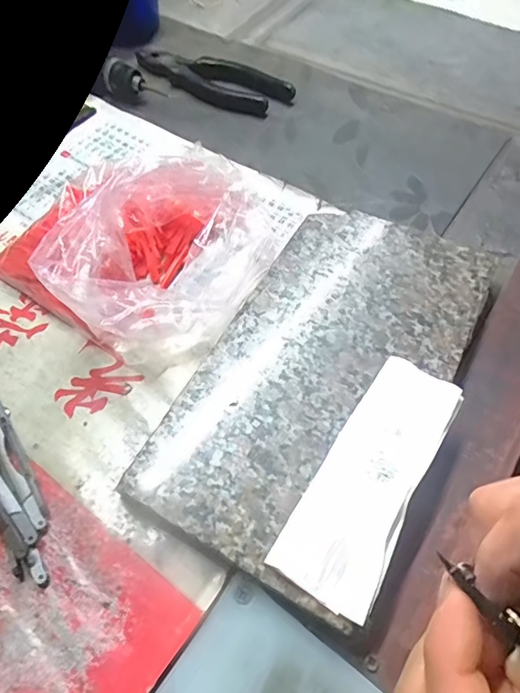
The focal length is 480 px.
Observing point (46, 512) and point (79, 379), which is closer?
point (46, 512)

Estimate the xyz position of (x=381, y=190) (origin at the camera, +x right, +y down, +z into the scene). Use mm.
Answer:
(99, -127, 392)

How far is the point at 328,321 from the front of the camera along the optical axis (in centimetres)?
29.5

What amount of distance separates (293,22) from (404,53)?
128 mm

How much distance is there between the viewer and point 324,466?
0.248 m

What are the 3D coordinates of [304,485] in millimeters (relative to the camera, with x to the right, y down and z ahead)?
(22, 70, 244)

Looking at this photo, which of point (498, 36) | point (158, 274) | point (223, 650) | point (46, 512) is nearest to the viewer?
point (223, 650)

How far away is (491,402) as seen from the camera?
0.934 ft

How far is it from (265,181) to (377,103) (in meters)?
0.152

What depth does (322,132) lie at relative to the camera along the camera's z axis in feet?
1.433

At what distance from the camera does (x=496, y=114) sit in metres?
0.429

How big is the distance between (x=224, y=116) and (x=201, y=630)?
41.1 cm

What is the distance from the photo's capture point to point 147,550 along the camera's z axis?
0.826ft

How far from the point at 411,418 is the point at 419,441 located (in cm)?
1.3

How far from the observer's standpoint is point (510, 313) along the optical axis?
32.1cm

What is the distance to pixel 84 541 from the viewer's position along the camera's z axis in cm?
25.6

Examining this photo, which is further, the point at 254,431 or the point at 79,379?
the point at 79,379

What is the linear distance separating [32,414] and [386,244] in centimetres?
25.4

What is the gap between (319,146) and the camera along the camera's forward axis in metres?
0.428

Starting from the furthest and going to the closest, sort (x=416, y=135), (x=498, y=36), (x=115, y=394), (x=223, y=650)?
(x=498, y=36)
(x=416, y=135)
(x=115, y=394)
(x=223, y=650)

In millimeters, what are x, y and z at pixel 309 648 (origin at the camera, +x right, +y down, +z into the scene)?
(23, 140, 222)

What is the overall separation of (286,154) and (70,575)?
1.168 ft

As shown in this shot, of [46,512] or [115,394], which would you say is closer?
[46,512]
